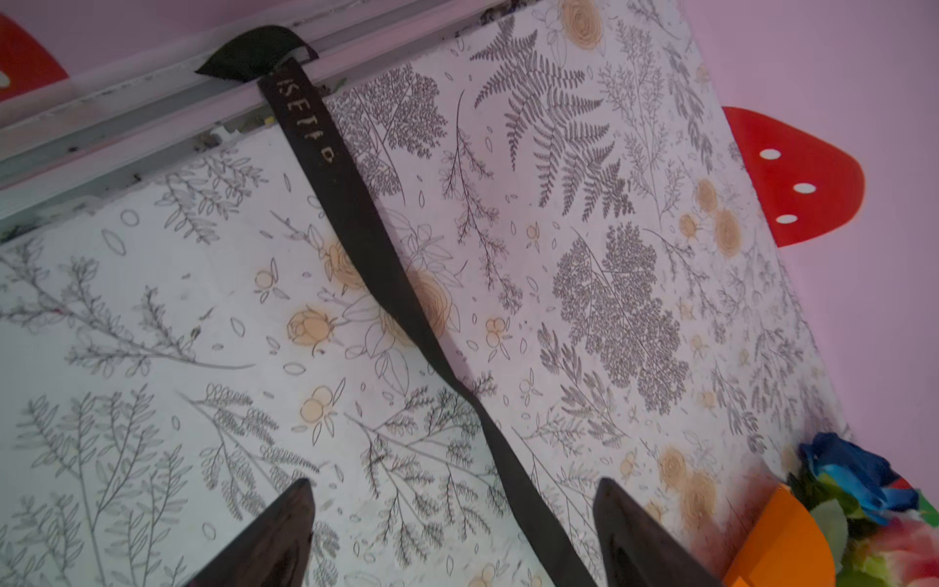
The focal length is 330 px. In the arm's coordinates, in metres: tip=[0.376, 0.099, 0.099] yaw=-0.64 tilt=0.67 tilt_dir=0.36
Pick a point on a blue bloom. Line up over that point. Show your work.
Blue bloom: at (839, 463)
Spot straight below the gripper: (387, 423)
Error right in the picture ≈ 0.412 m
Error up in the picture ≈ -0.066 m
Picture right, in the arm's axes = (cos(yaw), sin(yaw)) = (cos(-0.64), sin(-0.64)) = (0.802, -0.597)
Picture up, in the arm's axes = (-sin(yaw), cos(yaw)) = (0.597, 0.802)
Move = error right × picture right + error up × picture up = 0.412 × (0.802, -0.597) + (-0.066) × (0.597, 0.802) = (0.291, -0.299) m
Target = tip + move = (0.376, 0.099) + (0.291, -0.299) = (0.667, -0.200) m
Distance to move = √(0.291² + (-0.299)²) = 0.417 m
Lined up before moving (within 0.02 m)? 0.417 ≥ 0.02, so no
